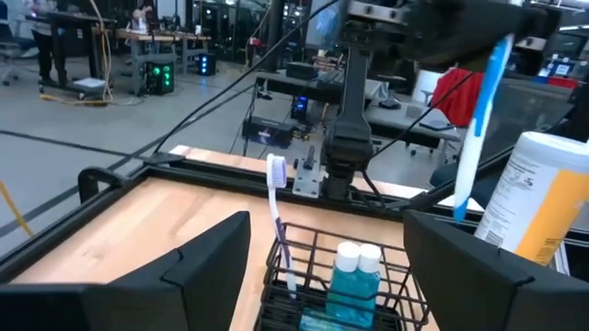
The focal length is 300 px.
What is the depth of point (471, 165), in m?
0.191
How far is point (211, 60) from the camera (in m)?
5.415
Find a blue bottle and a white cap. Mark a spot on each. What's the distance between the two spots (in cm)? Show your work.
Blue bottle: pixel (369, 262), depth ≈ 29.4 cm
White cap: pixel (348, 249), depth ≈ 29.9 cm
Difference across the image ≈ 2.3 cm
Depth difference = 29.9 - 29.4 = 0.5 cm
Total distance = sqrt(difference across the image^2 + depth difference^2) = sqrt(2.3^2 + 0.5^2) = 2.4 cm
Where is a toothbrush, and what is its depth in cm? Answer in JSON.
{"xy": [274, 161], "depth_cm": 25.7}
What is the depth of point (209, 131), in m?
3.391
